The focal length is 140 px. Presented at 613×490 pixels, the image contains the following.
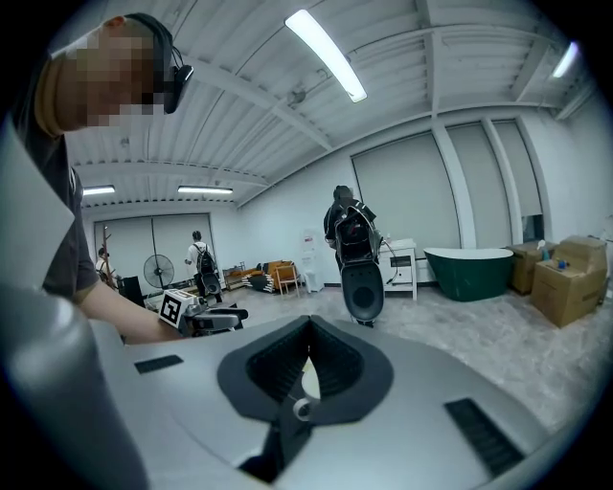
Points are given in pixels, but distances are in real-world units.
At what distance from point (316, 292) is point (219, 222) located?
3856 mm

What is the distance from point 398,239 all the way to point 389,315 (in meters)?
1.34

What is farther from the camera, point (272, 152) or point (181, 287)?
point (181, 287)

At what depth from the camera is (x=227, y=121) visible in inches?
57.69

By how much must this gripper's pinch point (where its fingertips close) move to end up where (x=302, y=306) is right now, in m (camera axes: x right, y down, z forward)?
(-0.120, 0.977, 2.259)

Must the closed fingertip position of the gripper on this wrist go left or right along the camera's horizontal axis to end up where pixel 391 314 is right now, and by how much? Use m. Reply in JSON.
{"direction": "right", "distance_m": 1.032}

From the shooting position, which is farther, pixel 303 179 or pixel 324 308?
pixel 303 179

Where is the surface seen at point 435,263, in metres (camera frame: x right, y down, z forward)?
(1.603, 0.219, 1.501)

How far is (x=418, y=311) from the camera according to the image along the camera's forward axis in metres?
1.45

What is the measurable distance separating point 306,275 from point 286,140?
263.0 centimetres

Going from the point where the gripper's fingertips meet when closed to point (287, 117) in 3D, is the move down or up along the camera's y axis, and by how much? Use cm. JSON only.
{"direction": "up", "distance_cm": 174.0}

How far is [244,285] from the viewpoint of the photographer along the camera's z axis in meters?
4.36

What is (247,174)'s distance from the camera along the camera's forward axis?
3.09m

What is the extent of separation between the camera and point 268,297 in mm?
3111

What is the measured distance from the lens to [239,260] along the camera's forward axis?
4.75 meters

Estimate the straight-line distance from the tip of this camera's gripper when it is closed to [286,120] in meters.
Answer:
2.28

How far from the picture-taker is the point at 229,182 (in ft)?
10.71

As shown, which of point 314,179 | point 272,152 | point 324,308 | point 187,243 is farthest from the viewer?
point 187,243

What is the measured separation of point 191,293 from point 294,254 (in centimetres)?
296.0

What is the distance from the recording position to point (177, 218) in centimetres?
336.6

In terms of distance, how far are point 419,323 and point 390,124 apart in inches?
113.45

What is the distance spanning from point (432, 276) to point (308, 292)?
7.662ft

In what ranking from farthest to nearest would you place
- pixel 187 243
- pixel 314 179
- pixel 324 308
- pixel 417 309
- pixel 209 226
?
pixel 209 226, pixel 187 243, pixel 314 179, pixel 324 308, pixel 417 309

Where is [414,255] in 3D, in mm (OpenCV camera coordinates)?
(1394, 114, 1687)

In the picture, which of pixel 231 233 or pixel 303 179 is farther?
pixel 231 233

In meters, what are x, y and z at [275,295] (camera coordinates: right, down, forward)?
(-0.784, 1.119, 3.179)

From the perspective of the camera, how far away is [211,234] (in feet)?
13.65
